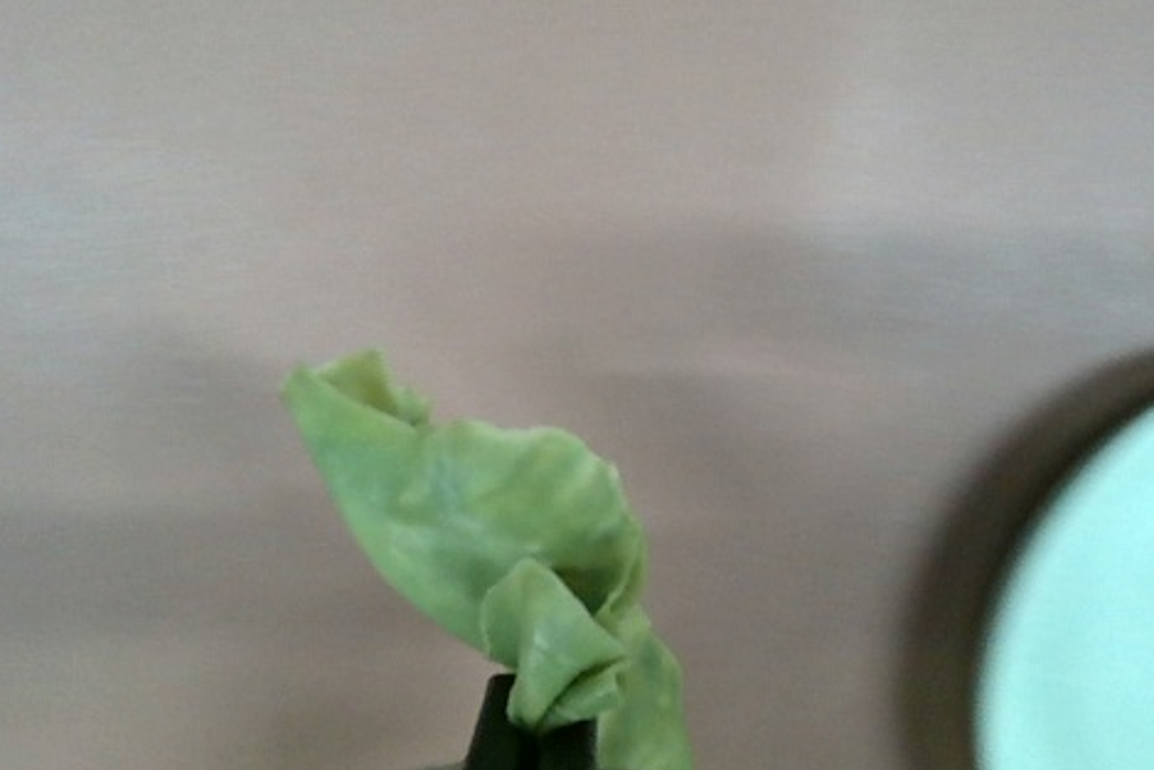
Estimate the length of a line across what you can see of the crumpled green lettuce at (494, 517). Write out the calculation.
Actual size ~ 8.2 cm
Edges: (344, 356), (685, 722)
Size in the image = sqrt((685 - 344)**2 + (722 - 356)**2) = 500 px
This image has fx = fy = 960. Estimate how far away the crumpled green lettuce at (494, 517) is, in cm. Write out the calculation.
Distance from the camera = focal length * actual size / size in the image = 960 * 8.2 / 500 = 15.7 cm
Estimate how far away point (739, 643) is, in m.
0.273
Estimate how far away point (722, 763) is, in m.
0.278
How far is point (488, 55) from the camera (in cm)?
23.9
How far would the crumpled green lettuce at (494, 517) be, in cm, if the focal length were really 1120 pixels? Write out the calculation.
Distance from the camera = focal length * actual size / size in the image = 1120 * 8.2 / 500 = 18.4 cm
